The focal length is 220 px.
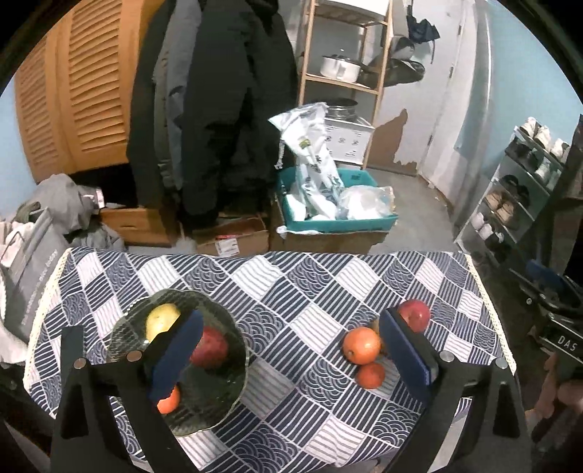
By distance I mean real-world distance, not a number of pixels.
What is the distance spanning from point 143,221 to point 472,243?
1.762m

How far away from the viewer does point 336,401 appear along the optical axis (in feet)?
0.918

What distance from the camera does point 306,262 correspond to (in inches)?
17.65

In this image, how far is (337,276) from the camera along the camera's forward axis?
44.3 cm

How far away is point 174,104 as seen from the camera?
41.7cm

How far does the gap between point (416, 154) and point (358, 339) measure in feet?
6.249

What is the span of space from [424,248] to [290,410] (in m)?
1.189

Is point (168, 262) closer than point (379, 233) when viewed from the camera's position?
Yes

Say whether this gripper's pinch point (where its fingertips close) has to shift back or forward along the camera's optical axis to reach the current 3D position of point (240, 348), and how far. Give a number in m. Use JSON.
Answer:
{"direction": "forward", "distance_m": 0.177}

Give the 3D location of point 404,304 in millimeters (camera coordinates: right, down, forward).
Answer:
(218, 113, 376)

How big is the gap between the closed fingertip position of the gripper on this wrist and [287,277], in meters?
0.290

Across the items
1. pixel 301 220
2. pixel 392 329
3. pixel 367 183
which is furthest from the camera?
pixel 367 183

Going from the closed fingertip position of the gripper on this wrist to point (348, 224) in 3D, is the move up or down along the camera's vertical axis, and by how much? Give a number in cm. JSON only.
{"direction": "up", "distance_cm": 9.4}

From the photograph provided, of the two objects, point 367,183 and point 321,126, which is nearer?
point 321,126

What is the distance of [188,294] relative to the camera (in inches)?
13.59

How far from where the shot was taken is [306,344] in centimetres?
34.1

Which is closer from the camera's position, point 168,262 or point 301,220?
point 168,262

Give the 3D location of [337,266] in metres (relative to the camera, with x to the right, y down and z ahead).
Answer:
(0.097, 0.044, 0.450)

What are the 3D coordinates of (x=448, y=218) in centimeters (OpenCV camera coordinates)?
(120.9, -20.2, 138.9)

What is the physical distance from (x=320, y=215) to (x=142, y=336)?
0.554 meters

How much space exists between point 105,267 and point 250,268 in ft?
1.114

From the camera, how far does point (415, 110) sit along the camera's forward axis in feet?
4.335

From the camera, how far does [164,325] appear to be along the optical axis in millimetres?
293

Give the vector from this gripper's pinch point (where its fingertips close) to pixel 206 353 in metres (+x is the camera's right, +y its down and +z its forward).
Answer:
(-0.118, 0.118, 0.143)

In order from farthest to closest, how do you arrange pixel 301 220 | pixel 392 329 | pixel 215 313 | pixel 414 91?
pixel 414 91 → pixel 301 220 → pixel 215 313 → pixel 392 329

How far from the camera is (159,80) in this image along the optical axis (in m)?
0.370

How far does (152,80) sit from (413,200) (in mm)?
1690
